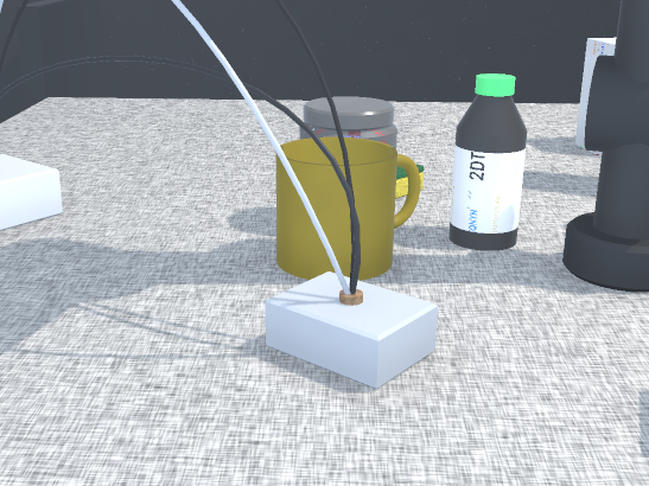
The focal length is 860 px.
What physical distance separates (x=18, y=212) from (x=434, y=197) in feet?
1.27

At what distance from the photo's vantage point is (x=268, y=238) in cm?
72.1

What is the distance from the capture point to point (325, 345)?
49.9cm

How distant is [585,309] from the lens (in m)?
0.59

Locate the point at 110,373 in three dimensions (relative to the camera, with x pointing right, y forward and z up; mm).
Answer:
(-124, 496, -76)

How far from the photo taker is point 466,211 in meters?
0.70

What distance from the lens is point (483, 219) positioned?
69.3 centimetres

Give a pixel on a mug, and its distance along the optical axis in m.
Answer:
(333, 209), 0.614 m

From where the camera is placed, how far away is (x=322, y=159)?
69.0 centimetres

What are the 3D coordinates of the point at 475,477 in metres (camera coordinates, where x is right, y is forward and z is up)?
(0.071, 0.410, -0.111)

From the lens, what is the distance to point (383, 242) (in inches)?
25.25

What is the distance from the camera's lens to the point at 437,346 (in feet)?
1.76
